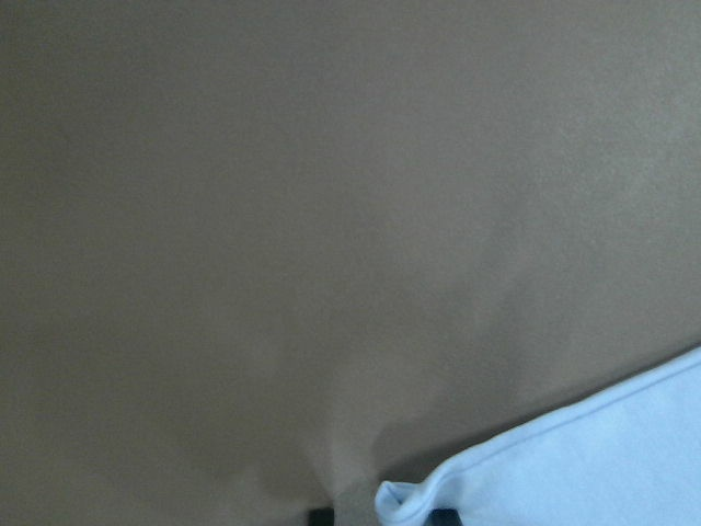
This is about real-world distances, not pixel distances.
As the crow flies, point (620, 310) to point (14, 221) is 18.5 cm.
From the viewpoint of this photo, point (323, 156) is 15.2 cm away.
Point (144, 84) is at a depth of 14.5 cm.
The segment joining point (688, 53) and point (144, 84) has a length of 17.1 cm.
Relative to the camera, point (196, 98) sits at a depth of 14.7 cm.
